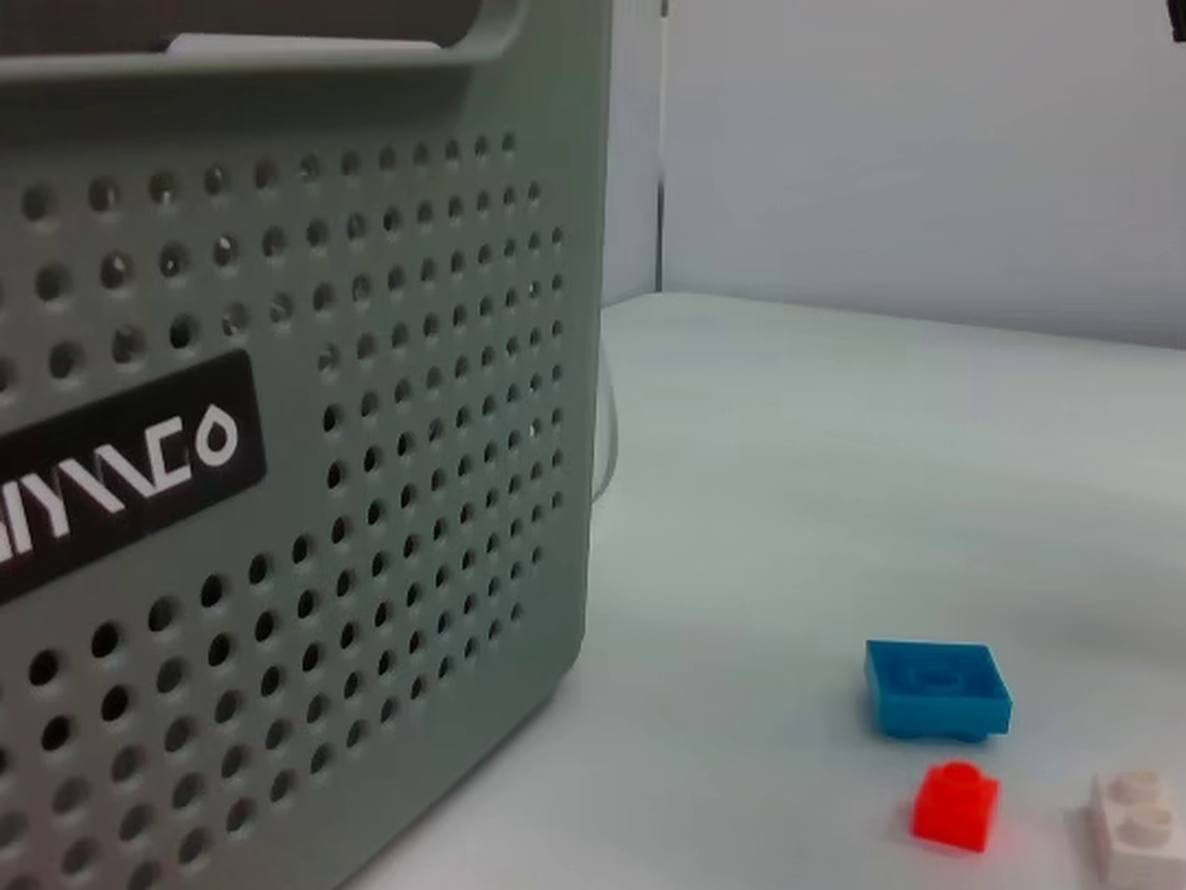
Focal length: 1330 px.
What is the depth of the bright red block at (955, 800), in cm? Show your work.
Real span ≈ 1.8 cm
Opposite edges: (946, 842), (965, 763)
Span in pixels = sqrt((965 - 946)^2 + (842 - 763)^2) = 81 px
Depth = focal length * real span / span in pixels = 1330 * 1.8 / 81 = 29.6 cm
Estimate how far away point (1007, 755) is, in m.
0.33
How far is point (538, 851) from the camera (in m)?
0.28
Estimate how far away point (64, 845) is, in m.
0.19
